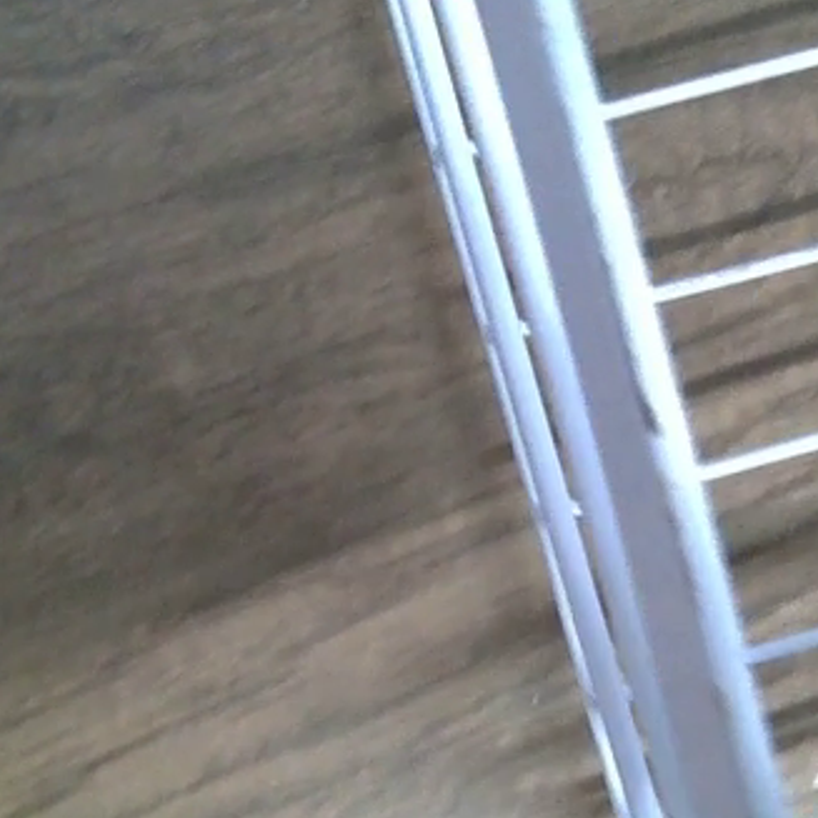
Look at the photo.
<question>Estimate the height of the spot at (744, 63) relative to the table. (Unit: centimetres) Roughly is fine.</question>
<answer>Its height is 0 cm.</answer>
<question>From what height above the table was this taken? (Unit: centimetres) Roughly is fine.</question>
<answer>The camera is at 17 cm.</answer>
